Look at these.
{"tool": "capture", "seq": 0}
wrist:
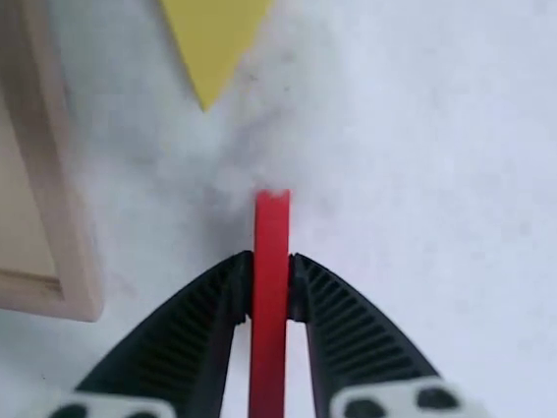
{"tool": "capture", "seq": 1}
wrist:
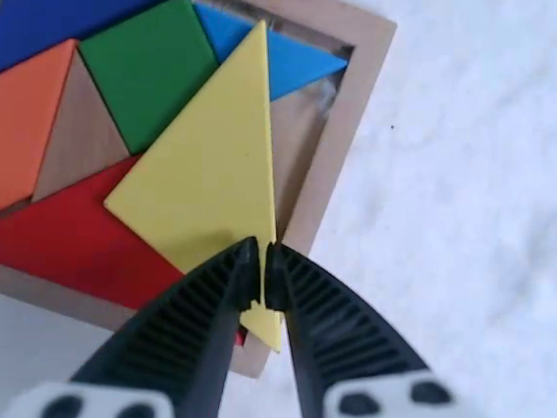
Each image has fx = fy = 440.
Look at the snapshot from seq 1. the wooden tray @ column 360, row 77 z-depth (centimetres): 14.6
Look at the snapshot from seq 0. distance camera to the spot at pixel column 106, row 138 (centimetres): 12.3
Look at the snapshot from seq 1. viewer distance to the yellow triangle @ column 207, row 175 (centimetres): 14.7
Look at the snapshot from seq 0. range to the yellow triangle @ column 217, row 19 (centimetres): 10.1
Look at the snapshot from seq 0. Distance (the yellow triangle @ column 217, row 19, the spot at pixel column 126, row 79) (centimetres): 2.9
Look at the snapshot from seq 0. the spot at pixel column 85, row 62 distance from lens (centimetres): 11.1
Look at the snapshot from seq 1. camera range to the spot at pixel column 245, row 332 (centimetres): 15.8
